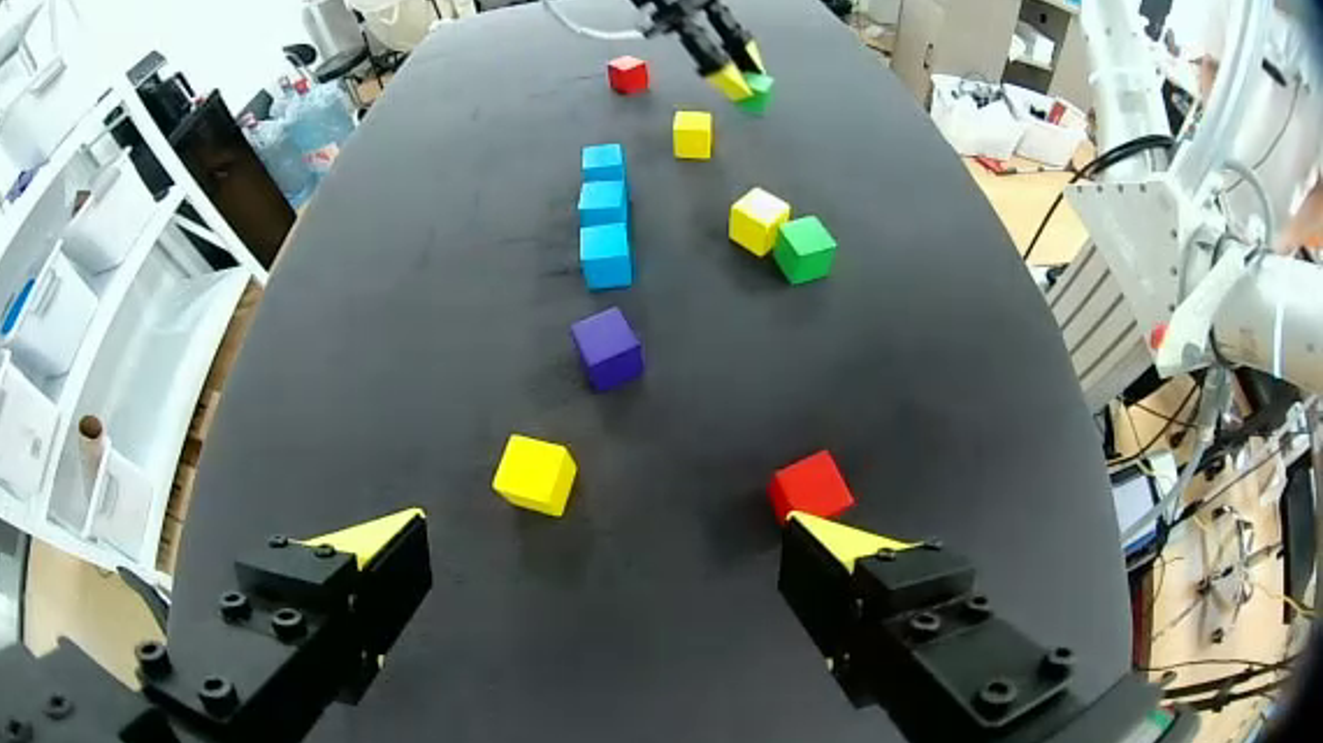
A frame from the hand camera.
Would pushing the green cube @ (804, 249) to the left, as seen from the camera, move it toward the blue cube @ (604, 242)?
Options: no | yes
yes

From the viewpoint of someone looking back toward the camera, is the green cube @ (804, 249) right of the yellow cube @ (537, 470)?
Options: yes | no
no

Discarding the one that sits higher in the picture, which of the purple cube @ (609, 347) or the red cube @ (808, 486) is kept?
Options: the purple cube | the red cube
the red cube

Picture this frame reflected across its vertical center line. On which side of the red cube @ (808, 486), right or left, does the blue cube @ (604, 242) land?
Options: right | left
right

